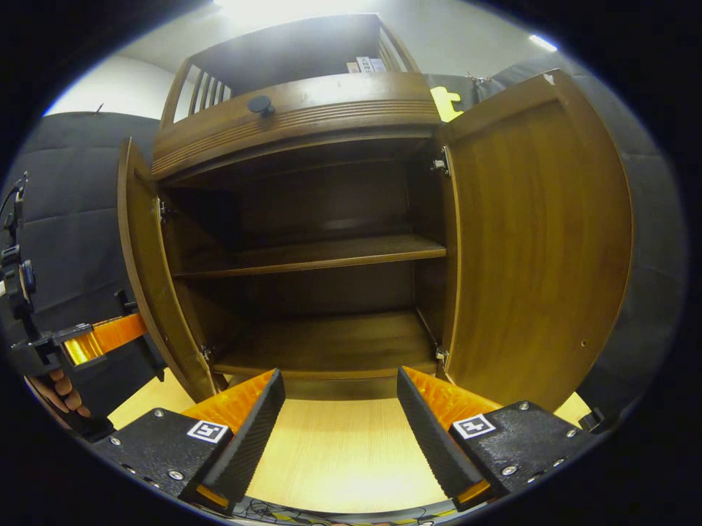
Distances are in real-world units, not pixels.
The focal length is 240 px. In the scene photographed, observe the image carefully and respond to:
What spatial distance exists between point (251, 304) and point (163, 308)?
1.408 feet

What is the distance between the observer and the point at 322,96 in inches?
11.59

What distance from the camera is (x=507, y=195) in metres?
0.199

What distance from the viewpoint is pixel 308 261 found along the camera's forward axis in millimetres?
388

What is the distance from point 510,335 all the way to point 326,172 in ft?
2.211

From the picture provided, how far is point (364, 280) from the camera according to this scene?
2.544 ft

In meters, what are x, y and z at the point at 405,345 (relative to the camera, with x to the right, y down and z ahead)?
(0.139, 0.234, 0.541)

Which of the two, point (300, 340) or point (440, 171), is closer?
point (440, 171)

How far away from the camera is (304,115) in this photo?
30.5 centimetres

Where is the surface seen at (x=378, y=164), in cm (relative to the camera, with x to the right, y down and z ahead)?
(8.8, -34.8, 66.3)

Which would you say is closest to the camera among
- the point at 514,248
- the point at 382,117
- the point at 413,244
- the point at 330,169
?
the point at 514,248

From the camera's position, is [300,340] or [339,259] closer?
[339,259]

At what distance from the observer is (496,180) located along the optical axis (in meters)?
0.210

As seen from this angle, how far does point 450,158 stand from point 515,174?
0.150 meters

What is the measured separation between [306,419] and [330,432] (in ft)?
0.238

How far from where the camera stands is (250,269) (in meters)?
0.401

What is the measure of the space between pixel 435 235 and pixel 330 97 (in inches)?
13.87

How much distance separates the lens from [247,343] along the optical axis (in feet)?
1.976

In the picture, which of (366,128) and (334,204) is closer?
(366,128)

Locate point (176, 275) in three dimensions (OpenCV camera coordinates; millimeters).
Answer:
(-384, 30, 412)

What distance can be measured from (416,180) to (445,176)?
0.205m

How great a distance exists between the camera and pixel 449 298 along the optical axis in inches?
15.28

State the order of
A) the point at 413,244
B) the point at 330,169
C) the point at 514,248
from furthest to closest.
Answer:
the point at 330,169
the point at 413,244
the point at 514,248
